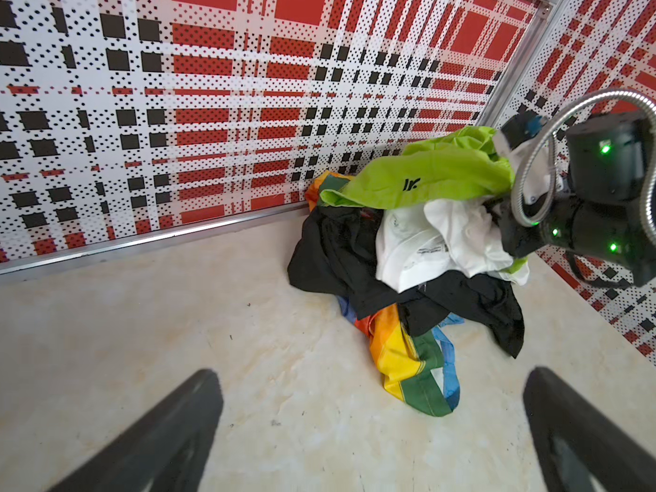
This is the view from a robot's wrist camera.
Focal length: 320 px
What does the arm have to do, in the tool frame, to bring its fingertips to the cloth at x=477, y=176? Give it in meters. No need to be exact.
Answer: right: 0.13 meters, down: 0.05 meters and forward: 0.29 meters
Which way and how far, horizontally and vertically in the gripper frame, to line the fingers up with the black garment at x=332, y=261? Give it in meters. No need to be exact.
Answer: left: 0.05 meters and down: 0.18 meters
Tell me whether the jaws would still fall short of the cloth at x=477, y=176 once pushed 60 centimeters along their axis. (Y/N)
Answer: N
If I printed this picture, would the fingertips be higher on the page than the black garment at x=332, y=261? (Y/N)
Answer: N
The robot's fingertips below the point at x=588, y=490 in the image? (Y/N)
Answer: N
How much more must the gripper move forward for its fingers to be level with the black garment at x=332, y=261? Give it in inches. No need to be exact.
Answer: 12 inches
